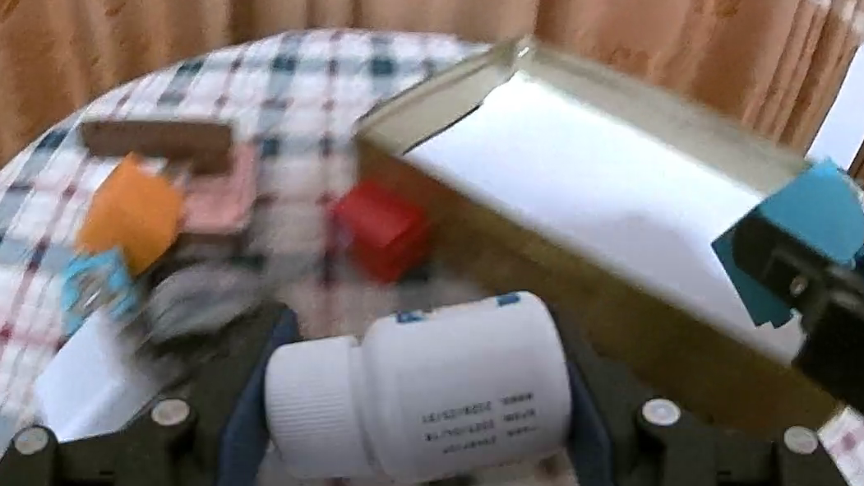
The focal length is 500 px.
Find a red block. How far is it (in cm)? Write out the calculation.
Pixel: (385, 228)
Endpoints: (353, 189), (414, 266)
Span in pixels = √((414 − 353)² + (266 − 189)²) = 98 px
Actual span ≈ 4.8 cm
Distance from the camera = focal length × actual span / span in pixels = 500 × 4.8 / 98 = 24.5 cm
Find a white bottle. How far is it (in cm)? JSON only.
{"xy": [450, 391], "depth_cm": 8.1}
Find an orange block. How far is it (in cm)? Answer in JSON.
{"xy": [134, 213], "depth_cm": 20.7}
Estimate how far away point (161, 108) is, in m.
0.34
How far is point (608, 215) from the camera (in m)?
0.29
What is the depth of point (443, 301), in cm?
24.1
